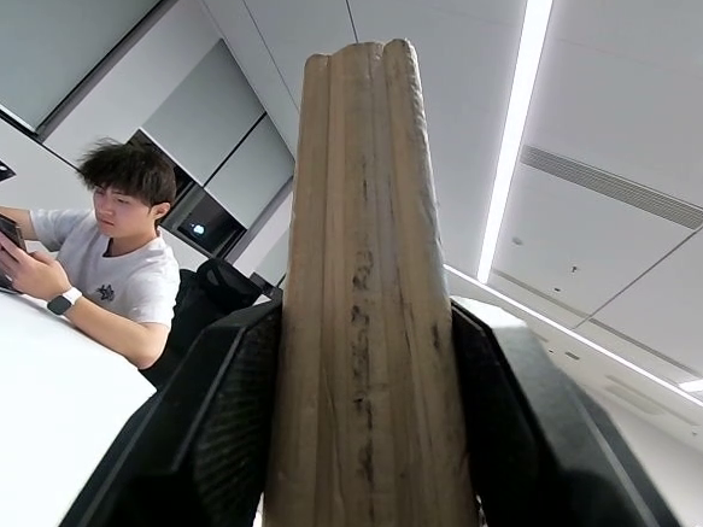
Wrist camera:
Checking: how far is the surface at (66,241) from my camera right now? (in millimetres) The distance between the lens and the surface at (66,241) is 1043 millimetres.
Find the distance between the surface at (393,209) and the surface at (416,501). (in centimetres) The vector from the surface at (393,209) to the surface at (416,501) has a length of 6.6 centimetres.
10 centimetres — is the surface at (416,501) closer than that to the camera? Yes
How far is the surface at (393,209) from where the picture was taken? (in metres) The depth of the surface at (393,209) is 0.097 metres.
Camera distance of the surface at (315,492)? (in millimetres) The distance from the camera to the surface at (315,492) is 67 millimetres.
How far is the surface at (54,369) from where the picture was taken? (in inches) The range from the camera to the surface at (54,369) is 24.8 inches.
